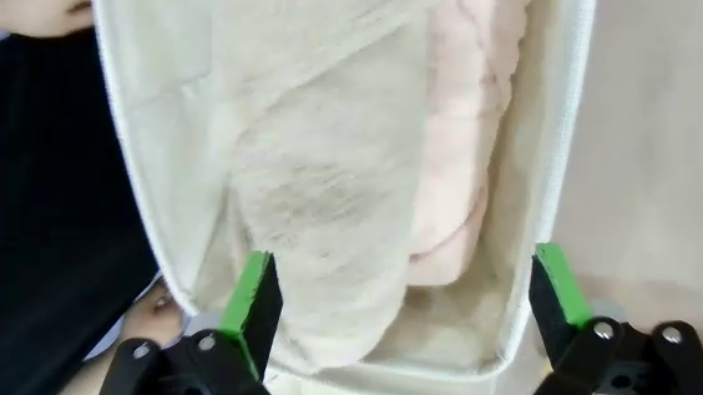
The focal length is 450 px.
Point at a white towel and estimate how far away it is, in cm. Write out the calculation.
Pixel: (337, 178)
Opposite edges: (213, 129), (420, 150)
Size in pixels = sqrt((420 - 213)**2 + (150 - 129)**2) = 208 px
Physical size ~ 8.9 cm
Depth = focal length * physical size / size in pixels = 450 * 8.9 / 208 = 19.3 cm
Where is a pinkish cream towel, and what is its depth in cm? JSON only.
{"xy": [478, 26], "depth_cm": 21.0}
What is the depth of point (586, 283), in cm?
33.9
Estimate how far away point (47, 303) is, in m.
0.29
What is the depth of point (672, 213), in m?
0.30
